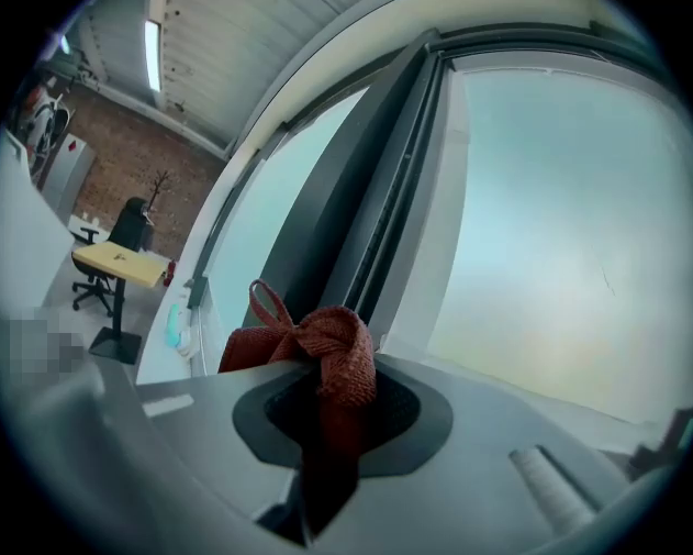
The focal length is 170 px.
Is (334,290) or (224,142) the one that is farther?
(224,142)

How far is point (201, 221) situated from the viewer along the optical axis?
1.894m

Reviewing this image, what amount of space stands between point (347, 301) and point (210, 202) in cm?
288.1

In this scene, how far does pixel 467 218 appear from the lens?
0.169 m

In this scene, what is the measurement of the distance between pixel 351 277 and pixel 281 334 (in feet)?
0.233

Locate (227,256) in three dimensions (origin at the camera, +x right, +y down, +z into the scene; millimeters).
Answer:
(-784, -134, 958)

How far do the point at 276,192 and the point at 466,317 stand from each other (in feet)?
2.708

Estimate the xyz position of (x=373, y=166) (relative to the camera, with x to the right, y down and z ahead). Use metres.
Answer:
(0.031, -0.127, 0.167)

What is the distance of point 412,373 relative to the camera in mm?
72

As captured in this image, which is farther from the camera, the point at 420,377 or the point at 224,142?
the point at 224,142

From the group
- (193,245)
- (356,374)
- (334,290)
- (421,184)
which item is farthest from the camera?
(193,245)

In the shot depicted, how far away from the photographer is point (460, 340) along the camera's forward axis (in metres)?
0.142

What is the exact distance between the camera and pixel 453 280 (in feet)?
0.537

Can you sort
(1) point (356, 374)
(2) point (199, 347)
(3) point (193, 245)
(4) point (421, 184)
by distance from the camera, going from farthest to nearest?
(3) point (193, 245) → (2) point (199, 347) → (4) point (421, 184) → (1) point (356, 374)

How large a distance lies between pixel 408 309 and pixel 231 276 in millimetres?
881

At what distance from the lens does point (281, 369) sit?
0.076m

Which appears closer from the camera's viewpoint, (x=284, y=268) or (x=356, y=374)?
(x=356, y=374)

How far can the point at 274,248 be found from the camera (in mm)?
186

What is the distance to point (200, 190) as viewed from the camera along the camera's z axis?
219.9 cm

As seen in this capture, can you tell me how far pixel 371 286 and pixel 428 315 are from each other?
0.247 feet

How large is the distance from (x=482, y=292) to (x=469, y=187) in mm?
141

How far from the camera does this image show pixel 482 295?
14.1 centimetres

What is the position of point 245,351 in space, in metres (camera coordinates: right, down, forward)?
(-0.066, 0.049, 0.095)
